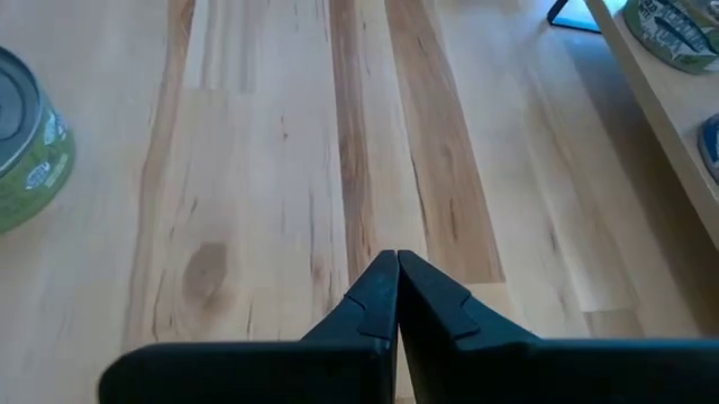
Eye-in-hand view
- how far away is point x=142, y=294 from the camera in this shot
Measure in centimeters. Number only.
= 15.3
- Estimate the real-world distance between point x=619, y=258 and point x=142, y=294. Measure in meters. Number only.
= 0.264
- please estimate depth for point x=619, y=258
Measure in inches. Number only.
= 9.0
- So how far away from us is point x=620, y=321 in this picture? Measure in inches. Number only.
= 8.2
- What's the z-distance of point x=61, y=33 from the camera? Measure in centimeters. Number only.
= 19.8
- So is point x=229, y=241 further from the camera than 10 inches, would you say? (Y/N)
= N.
